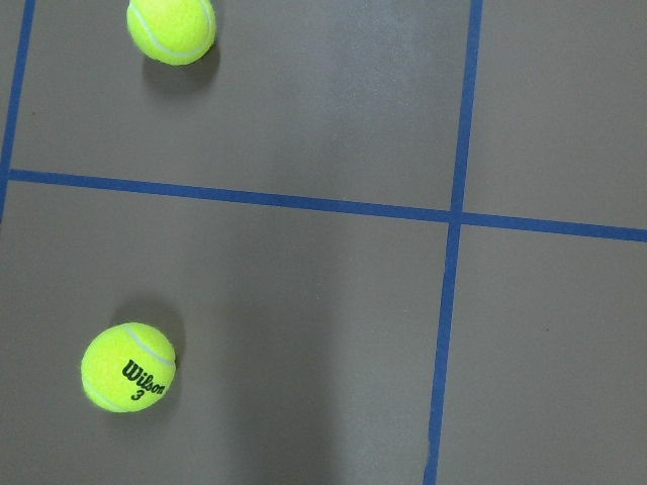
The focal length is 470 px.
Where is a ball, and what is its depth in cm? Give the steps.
Location: (128, 361)
Edge pixels: (128, 323), (128, 411)
Size in pixels = 411 - 323 = 88 px
Physical size ≈ 6.5 cm
Depth = focal length * physical size / size in pixels = 470 * 6.5 / 88 = 34.7 cm
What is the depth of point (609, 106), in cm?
38.5
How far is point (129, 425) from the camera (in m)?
0.401
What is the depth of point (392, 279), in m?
0.391
